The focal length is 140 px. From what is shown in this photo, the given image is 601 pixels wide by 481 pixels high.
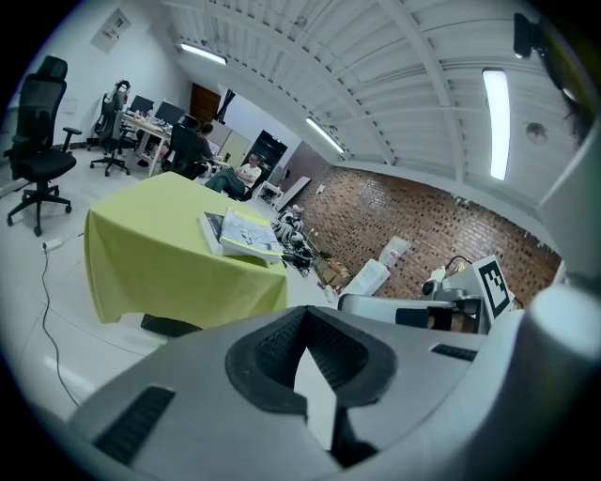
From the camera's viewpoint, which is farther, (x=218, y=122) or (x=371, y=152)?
(x=218, y=122)

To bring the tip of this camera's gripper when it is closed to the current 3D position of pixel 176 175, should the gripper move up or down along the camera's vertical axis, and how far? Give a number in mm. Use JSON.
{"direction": "up", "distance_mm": 401}

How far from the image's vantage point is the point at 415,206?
204.6cm

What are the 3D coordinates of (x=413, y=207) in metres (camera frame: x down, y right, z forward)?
(-0.548, 1.915, 2.074)

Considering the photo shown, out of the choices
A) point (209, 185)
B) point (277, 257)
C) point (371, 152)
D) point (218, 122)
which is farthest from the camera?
point (218, 122)

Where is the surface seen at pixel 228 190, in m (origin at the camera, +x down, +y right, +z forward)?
(-0.819, -1.258, 2.168)

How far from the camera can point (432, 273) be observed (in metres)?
1.318

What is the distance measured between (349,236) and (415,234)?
1.301m

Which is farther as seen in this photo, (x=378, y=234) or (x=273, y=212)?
(x=273, y=212)

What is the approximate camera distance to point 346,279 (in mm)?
2334

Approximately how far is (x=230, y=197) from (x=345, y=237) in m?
2.434

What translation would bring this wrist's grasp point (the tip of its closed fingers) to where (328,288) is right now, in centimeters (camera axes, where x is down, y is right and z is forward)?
(73.3, 38.2, 202.1)

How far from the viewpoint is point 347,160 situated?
399.8 cm

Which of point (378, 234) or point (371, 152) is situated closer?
point (378, 234)

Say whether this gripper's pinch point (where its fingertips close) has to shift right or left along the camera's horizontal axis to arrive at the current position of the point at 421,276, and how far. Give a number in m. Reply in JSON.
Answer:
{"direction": "right", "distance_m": 1.682}

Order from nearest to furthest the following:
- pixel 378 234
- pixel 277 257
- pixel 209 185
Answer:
pixel 277 257 < pixel 209 185 < pixel 378 234

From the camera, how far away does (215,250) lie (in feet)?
1.116

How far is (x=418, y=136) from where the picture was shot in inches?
67.20

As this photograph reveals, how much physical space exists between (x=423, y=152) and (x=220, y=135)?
21.706 feet

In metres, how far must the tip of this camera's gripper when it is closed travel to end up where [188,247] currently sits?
0.354

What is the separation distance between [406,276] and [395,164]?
2451mm

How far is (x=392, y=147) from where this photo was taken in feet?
7.943

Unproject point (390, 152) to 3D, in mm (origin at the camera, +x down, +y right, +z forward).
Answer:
(-1878, 1893, 2534)

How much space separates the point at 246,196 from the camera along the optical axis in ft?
8.117

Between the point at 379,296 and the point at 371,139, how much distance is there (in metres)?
3.284

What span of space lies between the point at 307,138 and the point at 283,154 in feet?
13.556

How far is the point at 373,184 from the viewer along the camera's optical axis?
293.6 centimetres
